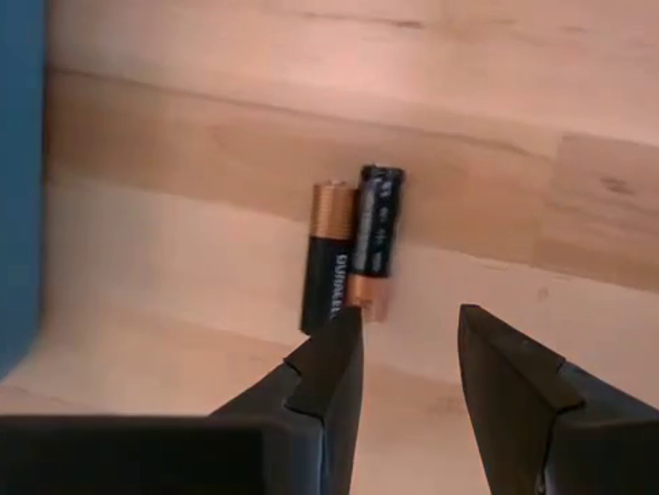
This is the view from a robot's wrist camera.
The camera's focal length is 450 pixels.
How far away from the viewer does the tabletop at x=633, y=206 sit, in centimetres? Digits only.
12.7
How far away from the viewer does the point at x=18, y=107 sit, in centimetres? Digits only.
14.1
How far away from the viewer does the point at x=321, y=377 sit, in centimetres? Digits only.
7.0
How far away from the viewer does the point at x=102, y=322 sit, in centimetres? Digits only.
17.1
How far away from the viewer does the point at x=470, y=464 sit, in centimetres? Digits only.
15.0
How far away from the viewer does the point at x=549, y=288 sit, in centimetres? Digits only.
13.5
